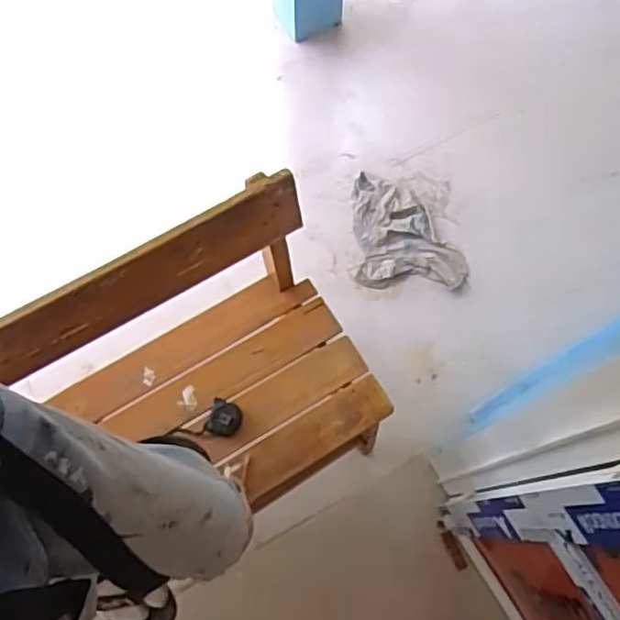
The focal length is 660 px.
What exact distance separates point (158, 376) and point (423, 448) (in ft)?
2.417

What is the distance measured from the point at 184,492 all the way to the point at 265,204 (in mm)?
566

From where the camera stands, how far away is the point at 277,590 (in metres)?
1.729

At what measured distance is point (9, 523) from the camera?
0.522 m

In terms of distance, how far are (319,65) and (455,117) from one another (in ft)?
1.535

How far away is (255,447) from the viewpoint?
129.8 centimetres

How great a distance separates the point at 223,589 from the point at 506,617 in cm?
72.0

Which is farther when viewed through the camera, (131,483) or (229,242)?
(229,242)

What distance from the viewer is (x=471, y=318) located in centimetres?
181.8

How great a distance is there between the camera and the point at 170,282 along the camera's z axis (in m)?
1.115

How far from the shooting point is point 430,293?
1858 millimetres

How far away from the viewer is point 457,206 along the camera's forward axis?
2023mm

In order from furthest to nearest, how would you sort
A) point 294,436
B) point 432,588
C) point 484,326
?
point 484,326 > point 432,588 > point 294,436

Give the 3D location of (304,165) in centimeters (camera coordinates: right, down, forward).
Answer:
(-1.8, -43.9, 200.5)

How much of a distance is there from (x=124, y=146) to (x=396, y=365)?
1080 mm

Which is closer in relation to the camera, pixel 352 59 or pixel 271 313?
pixel 271 313

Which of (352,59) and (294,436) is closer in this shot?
(294,436)

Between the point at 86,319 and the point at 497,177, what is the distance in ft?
4.692

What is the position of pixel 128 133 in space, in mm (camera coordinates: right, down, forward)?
(-566, -551, 2059)

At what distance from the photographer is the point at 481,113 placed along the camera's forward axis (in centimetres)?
210.3

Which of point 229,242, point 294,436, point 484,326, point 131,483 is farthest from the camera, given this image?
point 484,326

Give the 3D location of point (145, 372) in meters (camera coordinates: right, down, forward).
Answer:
(-0.345, 0.131, 1.380)

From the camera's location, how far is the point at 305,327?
4.603 feet
